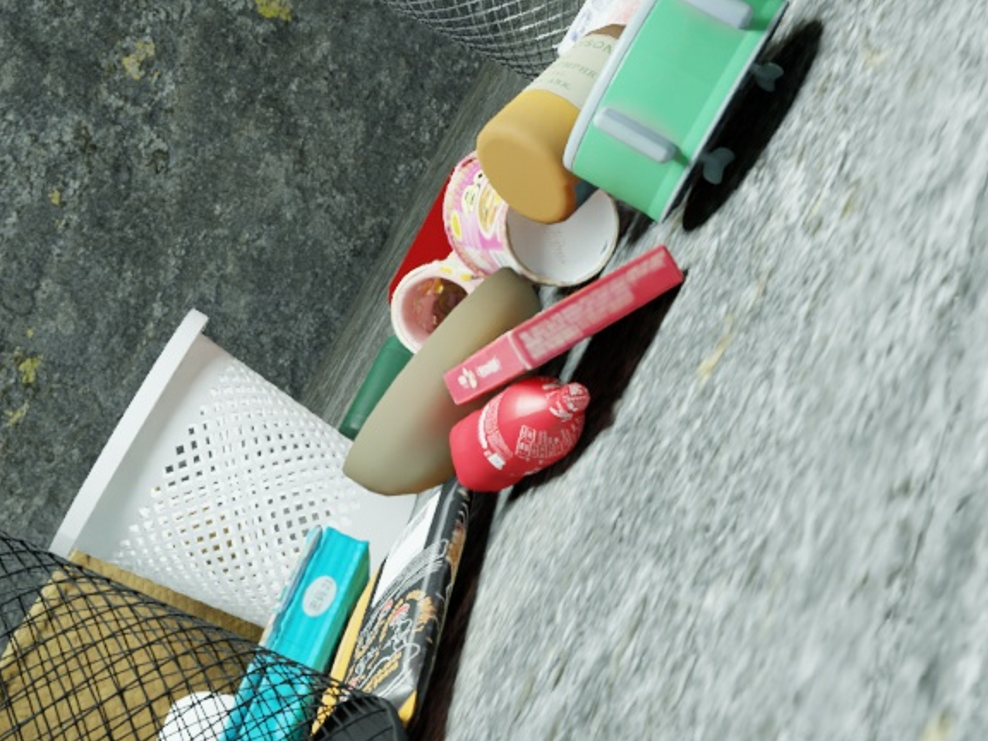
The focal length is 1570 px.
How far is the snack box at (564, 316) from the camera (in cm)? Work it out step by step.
Opposite edges: (448, 391), (676, 261)
Actual size: about 12.8 cm
Size in the image = sqrt((676 - 448)^2 + (391 - 261)^2) = 262 px
Distance from the camera = focal length * actual size / size in the image = 1570 * 12.8 / 262 = 76.7 cm
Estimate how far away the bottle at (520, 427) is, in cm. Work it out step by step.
Opposite edges: (451, 464), (589, 394)
Actual size: about 7.4 cm
Size in the image = sqrt((589 - 451)^2 + (464 - 394)^2) = 155 px
Distance from the camera = focal length * actual size / size in the image = 1570 * 7.4 / 155 = 75.0 cm
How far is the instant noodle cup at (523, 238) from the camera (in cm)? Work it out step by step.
Opposite edges: (441, 197), (615, 250)
Actual size: about 11.0 cm
Size in the image = sqrt((615 - 441)^2 + (250 - 197)^2) = 182 px
Distance from the camera = focal length * actual size / size in the image = 1570 * 11.0 / 182 = 94.9 cm
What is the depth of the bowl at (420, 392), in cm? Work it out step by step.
Opposite edges: (513, 272), (380, 495)
Actual size: about 14.7 cm
Size in the image = sqrt((513 - 380)^2 + (495 - 272)^2) = 260 px
Distance from the camera = focal length * actual size / size in the image = 1570 * 14.7 / 260 = 88.8 cm
